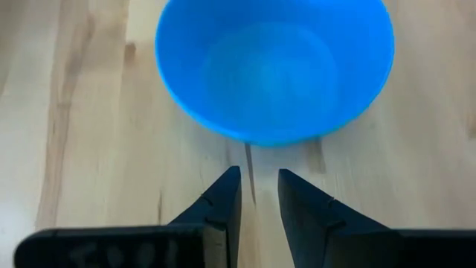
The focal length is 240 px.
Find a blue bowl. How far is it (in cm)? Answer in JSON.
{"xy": [275, 65], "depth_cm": 16.2}
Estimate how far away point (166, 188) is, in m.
0.144
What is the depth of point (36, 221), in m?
0.141
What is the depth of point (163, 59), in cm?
12.3
